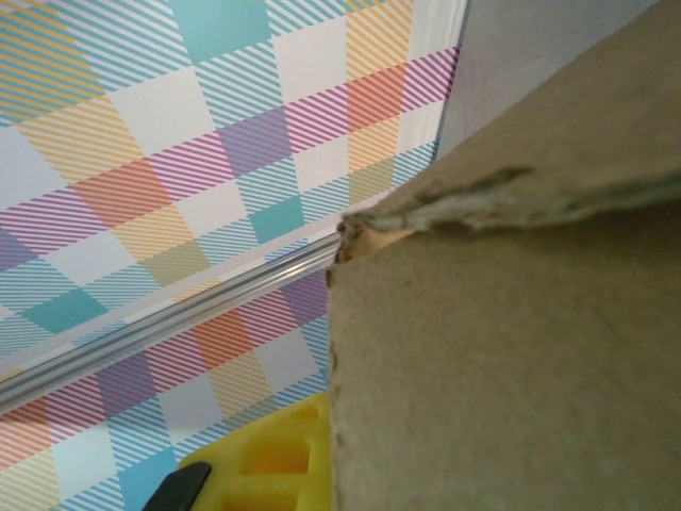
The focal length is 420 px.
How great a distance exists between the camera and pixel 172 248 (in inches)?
24.77

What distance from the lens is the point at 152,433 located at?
2.202ft

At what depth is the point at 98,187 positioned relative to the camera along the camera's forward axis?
0.48 metres

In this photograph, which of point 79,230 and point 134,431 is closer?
point 79,230

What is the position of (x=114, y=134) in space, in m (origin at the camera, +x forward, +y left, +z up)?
(0.441, 0.235, 0.130)

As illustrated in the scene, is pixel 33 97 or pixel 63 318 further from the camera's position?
pixel 63 318

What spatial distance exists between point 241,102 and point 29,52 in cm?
20.0

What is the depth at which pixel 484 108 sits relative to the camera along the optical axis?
1.849 feet

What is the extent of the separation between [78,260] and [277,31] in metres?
0.39

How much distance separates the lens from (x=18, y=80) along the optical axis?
0.36m

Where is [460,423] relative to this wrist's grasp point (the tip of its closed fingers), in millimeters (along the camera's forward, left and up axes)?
(-38, -15, 13)

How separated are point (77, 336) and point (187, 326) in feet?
0.57

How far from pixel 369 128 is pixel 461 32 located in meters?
0.17

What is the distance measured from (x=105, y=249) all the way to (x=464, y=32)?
0.56 meters

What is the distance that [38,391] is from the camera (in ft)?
2.29

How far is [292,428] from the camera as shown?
0.241 ft

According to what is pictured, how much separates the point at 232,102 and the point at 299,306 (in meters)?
0.40

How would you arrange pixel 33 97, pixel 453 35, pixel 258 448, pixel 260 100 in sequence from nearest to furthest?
1. pixel 258 448
2. pixel 33 97
3. pixel 260 100
4. pixel 453 35

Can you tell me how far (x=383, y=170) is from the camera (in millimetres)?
720

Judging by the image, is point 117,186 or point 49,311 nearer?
point 117,186

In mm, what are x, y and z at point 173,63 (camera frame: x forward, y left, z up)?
(412, 160, 192)

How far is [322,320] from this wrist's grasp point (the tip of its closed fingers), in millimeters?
667

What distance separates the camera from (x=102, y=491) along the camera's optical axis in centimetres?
63.4

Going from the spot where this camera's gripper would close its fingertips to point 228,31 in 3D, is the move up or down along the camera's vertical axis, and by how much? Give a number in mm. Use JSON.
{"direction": "up", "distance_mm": 259}

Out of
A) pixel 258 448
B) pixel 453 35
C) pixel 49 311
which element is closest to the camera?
pixel 258 448

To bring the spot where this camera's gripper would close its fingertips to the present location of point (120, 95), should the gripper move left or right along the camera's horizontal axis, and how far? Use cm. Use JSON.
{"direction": "left", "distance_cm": 21.5}

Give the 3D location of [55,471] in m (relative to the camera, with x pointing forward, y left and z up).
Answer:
(0.650, 0.439, -0.336)
